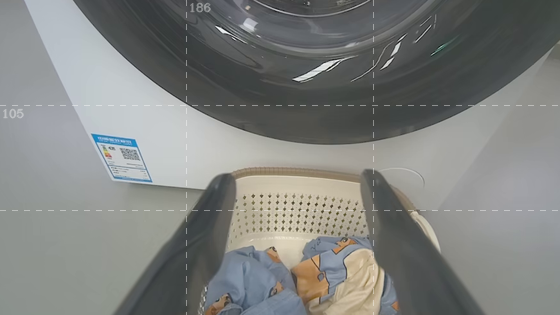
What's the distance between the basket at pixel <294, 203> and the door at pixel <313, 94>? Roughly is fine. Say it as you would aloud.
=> Two hundred three millimetres
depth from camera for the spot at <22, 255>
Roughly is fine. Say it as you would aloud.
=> Four hundred ninety-nine millimetres
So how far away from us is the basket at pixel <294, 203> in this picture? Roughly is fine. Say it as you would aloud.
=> Four hundred ninety-four millimetres
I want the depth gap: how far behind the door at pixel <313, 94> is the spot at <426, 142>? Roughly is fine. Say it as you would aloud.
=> Eighty-three millimetres
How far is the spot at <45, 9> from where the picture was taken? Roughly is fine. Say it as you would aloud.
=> Three hundred thirty millimetres
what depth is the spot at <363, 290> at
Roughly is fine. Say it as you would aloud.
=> Three hundred ninety-nine millimetres
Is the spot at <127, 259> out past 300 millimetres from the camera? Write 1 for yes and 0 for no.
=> 1
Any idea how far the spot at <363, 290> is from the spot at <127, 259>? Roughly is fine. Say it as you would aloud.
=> Three hundred forty millimetres
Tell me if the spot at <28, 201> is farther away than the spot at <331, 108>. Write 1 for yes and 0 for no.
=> 1
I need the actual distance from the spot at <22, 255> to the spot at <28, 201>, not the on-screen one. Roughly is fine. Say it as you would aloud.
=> One hundred millimetres
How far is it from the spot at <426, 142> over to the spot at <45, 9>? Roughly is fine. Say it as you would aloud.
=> Four hundred seventy-four millimetres
